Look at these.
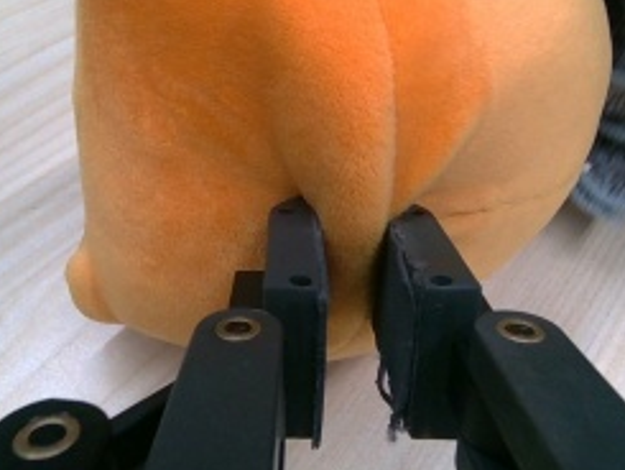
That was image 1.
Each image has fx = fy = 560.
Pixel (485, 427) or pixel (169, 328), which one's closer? pixel (485, 427)
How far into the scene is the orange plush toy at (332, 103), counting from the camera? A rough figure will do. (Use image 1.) 0.08 metres
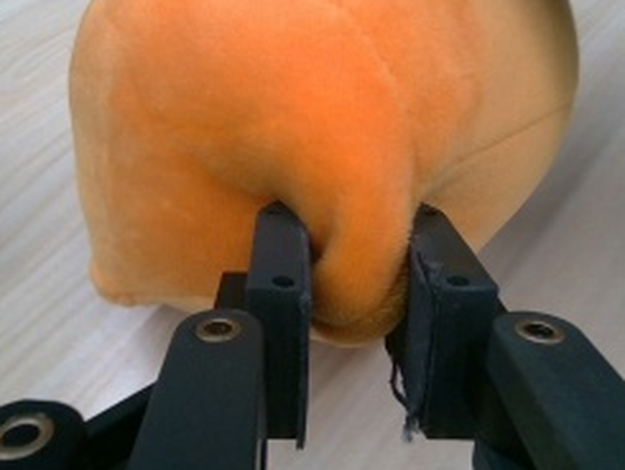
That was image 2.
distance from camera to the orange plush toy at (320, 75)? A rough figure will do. 0.09 metres
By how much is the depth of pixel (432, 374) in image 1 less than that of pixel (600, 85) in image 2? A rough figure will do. 0.15 metres
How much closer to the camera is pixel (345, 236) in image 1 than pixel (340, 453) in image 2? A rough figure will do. 0.06 metres
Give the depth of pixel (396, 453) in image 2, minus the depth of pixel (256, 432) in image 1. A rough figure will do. 0.10 metres
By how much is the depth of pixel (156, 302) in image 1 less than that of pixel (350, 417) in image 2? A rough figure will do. 0.05 metres
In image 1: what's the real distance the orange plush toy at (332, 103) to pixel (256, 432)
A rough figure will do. 0.05 metres
